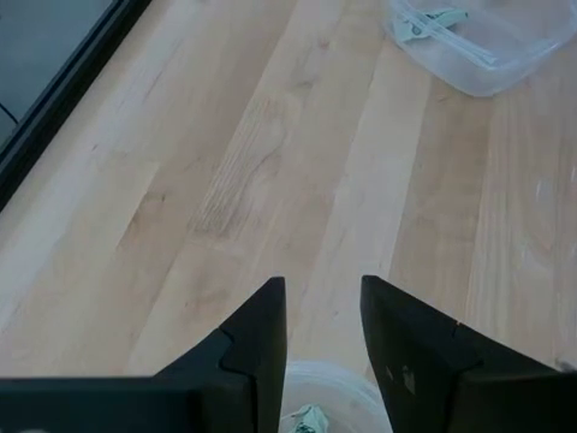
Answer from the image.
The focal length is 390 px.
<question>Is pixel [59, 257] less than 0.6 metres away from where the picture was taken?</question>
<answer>Yep.</answer>
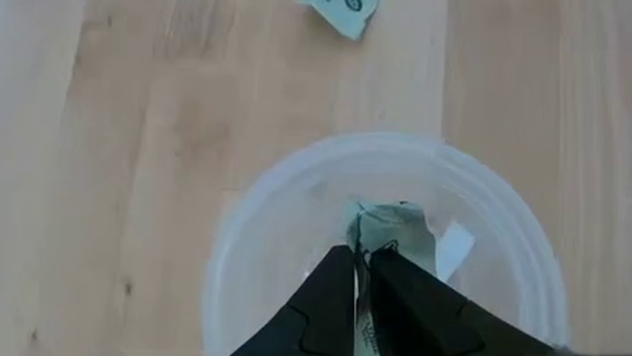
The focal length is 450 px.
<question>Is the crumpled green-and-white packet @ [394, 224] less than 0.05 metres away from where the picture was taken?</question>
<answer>Nope.</answer>
